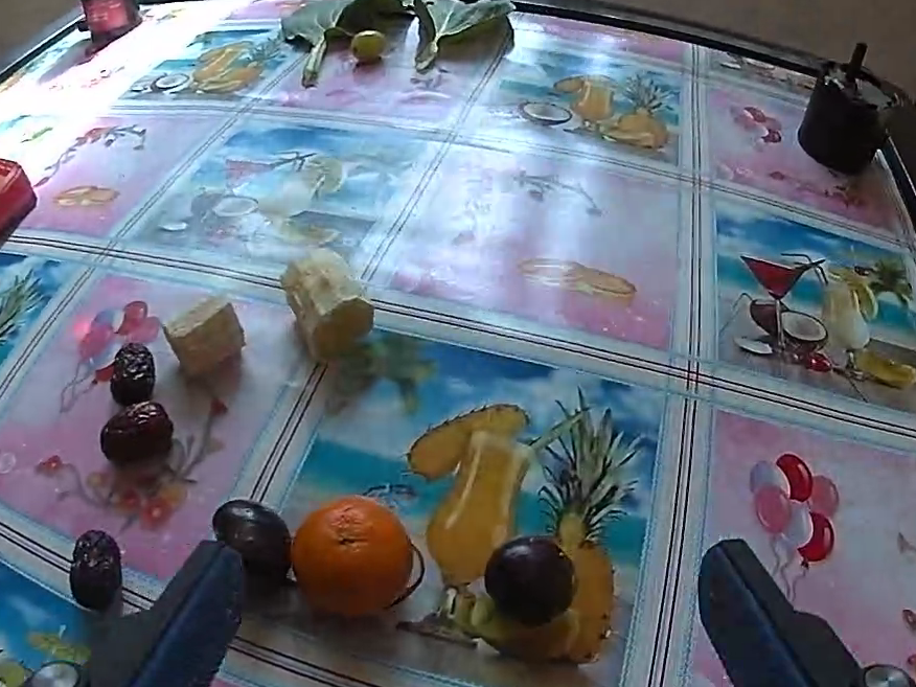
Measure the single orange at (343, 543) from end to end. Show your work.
True size ≈ 3.7 cm
Opposite edges: (320, 506), (385, 612)
Size in pixels = √((385 - 320)² + (612 - 506)²) = 124 px
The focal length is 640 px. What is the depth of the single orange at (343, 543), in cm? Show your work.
Distance = focal length × true size / size in pixels = 640 × 3.7 / 124 = 19.1 cm
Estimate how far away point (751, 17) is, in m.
1.008
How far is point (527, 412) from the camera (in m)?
0.244
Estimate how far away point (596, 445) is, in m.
0.235
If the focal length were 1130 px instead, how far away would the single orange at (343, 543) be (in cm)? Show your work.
Distance = focal length × true size / size in pixels = 1130 × 3.7 / 124 = 33.7 cm
